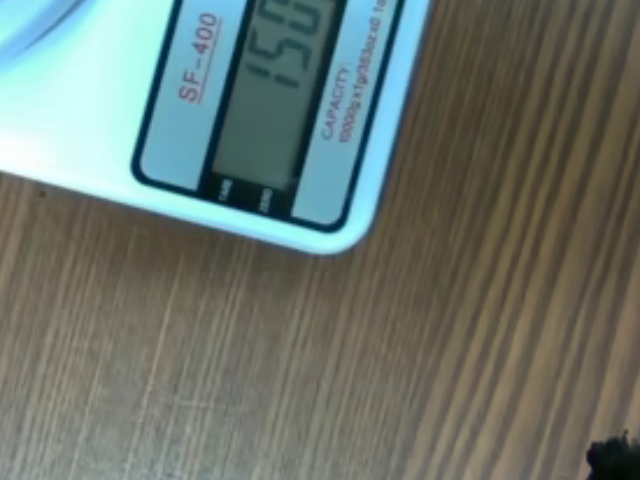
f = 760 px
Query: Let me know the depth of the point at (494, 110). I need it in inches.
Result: Looks like 8.2 inches.
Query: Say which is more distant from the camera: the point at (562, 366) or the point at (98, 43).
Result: It would be the point at (562, 366).
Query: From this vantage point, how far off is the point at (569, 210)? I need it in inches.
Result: Somewhere near 8.3 inches.
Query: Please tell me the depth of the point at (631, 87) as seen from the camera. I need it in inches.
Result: About 8.3 inches.
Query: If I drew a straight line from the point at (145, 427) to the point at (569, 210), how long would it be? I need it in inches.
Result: About 5.1 inches.
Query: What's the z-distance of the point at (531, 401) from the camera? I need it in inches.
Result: It's roughly 8.4 inches from the lens.
